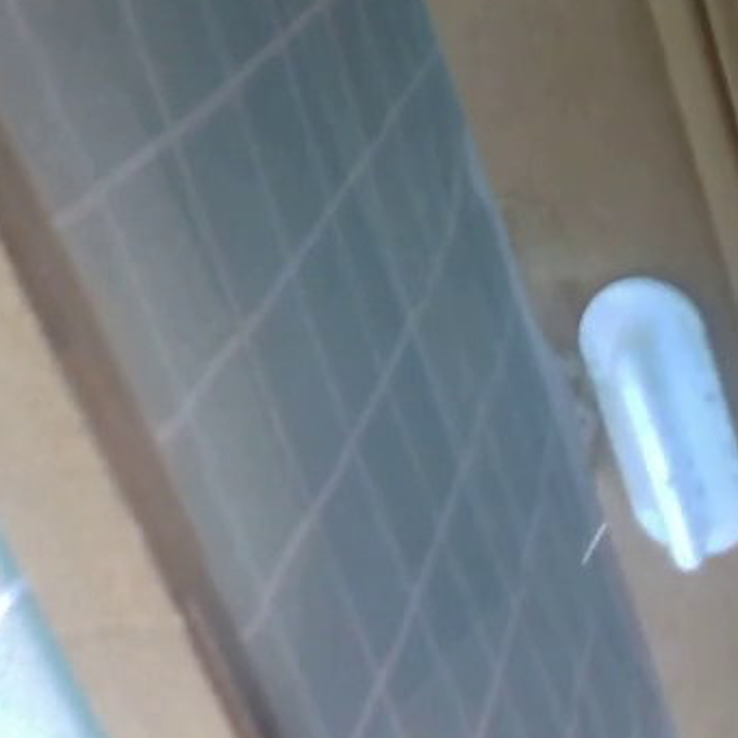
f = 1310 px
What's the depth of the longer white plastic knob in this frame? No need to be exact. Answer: 16 centimetres
